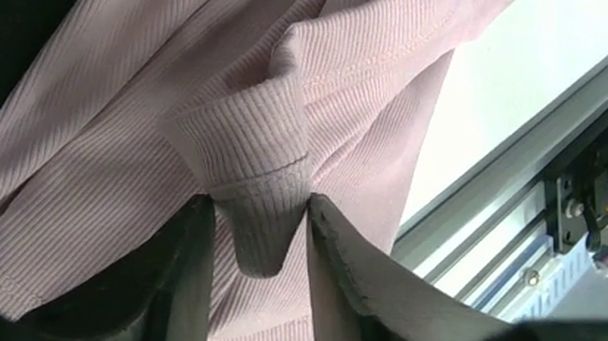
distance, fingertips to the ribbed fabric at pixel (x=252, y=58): 4.5 centimeters
